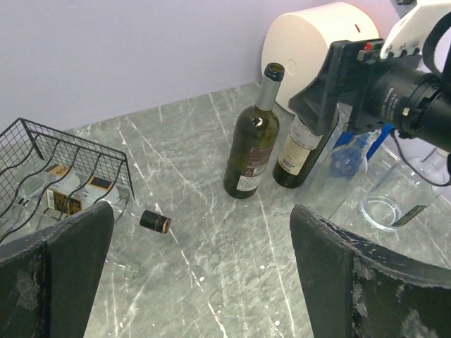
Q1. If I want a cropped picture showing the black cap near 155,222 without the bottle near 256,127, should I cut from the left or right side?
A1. right

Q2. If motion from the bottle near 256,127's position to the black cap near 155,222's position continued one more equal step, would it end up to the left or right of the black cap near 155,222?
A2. left

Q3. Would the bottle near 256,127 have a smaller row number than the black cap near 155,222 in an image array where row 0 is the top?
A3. yes

